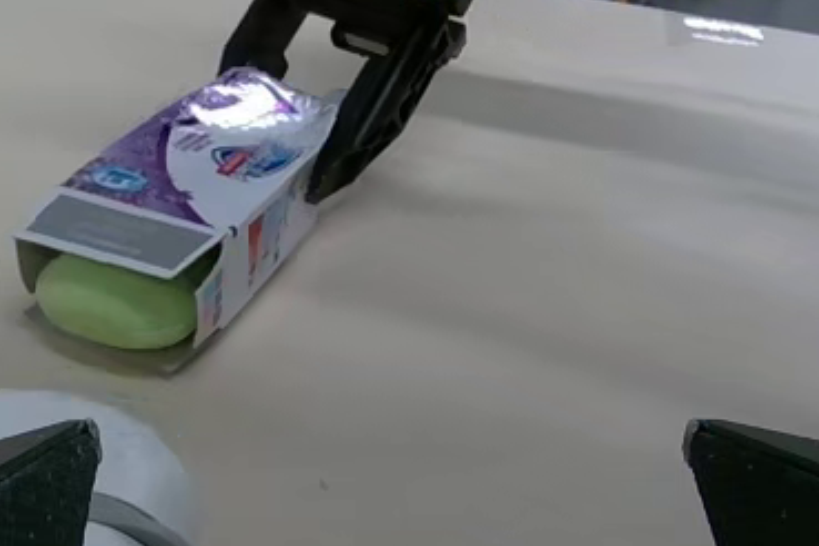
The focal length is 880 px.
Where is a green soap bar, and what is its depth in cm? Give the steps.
Location: (89, 300)
Endpoints: (35, 289), (196, 324)
Span in the image = sqrt((196 - 35)^2 + (324 - 289)^2) = 165 px
Actual span: about 4.6 cm
Depth = focal length * actual span / span in the image = 880 * 4.6 / 165 = 24.5 cm
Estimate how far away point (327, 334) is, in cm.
26.5
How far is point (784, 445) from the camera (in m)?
0.086
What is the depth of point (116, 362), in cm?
24.5
